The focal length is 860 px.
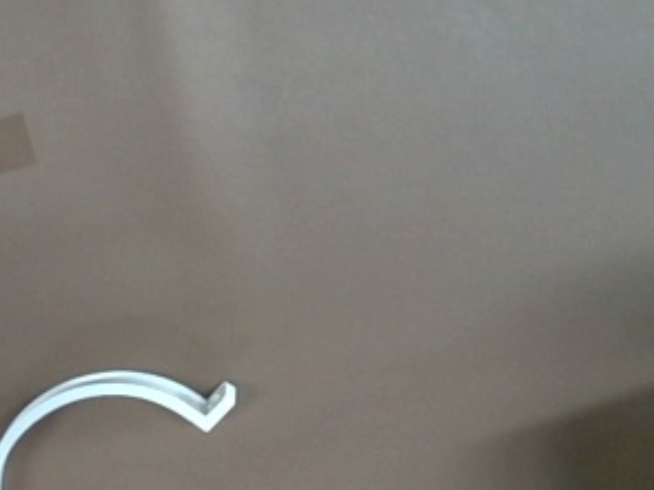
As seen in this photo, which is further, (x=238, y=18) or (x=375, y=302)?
(x=375, y=302)

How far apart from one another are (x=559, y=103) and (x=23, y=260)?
0.325 metres

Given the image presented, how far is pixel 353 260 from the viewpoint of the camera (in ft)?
1.700

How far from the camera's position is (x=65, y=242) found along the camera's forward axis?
48.3cm

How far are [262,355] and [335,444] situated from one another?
0.242 feet

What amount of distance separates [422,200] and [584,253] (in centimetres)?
10.6

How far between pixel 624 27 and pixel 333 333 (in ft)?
0.795

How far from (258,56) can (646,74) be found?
0.746 feet

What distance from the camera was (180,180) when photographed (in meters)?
0.491

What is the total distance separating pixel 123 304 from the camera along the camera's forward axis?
1.622 feet

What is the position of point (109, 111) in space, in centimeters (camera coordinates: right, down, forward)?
(-12.3, -7.5, 47.8)

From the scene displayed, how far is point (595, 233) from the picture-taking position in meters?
0.545

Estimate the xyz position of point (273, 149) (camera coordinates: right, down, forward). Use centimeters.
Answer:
(-3.2, -5.4, 50.0)

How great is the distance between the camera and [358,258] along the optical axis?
519 mm

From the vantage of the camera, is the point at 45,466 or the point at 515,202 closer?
the point at 45,466

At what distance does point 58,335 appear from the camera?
19.26 inches

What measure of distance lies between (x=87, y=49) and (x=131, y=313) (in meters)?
0.152

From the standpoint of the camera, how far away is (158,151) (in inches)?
19.16

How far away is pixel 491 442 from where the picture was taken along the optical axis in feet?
1.812

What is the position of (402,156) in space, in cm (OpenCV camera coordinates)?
(4.2, -5.1, 51.5)
